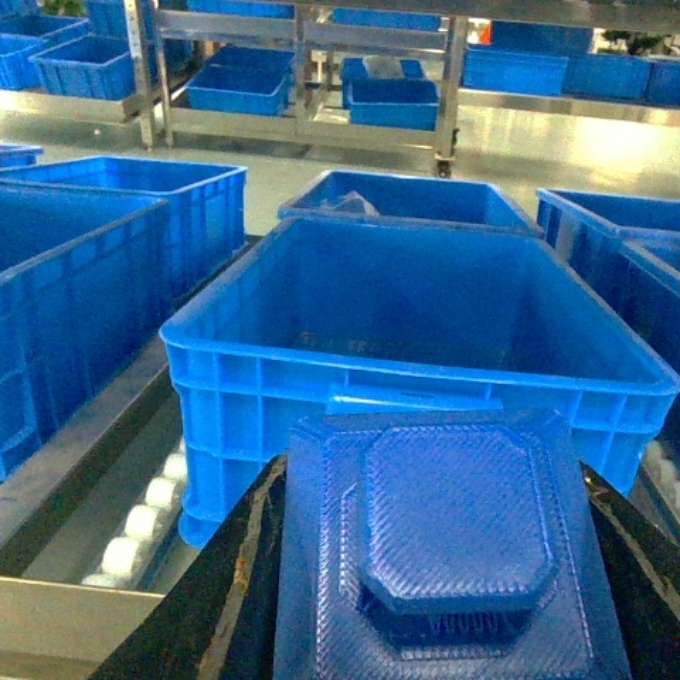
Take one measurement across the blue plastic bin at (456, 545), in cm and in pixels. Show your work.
Physical size ≈ 4.1 cm
Endpoints: (282, 545), (597, 545)
Size in the image = 597 − 282 = 315 px
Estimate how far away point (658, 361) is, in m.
0.38
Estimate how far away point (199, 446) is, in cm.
37.2
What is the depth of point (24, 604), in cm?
34.3
